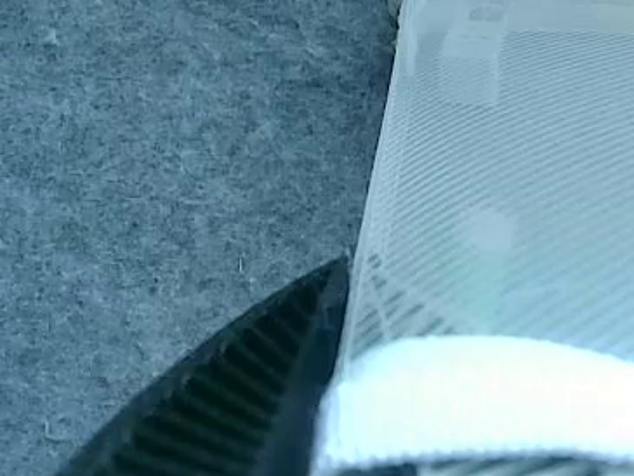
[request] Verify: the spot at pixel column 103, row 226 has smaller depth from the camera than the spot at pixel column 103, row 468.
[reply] No
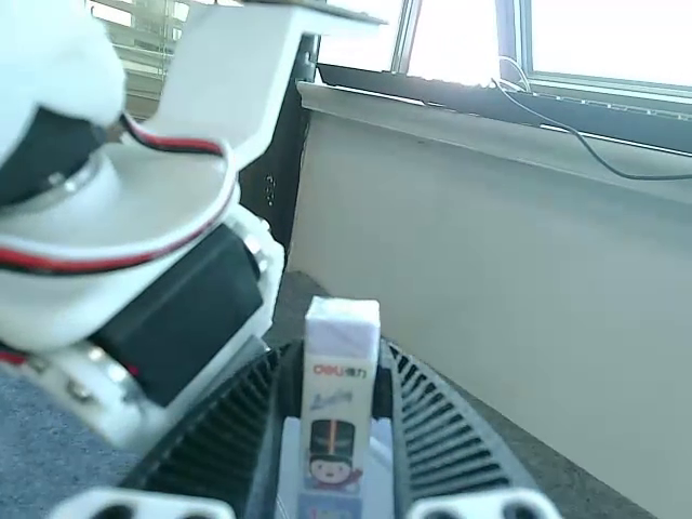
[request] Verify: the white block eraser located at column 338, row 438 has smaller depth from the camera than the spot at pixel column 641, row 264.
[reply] Yes
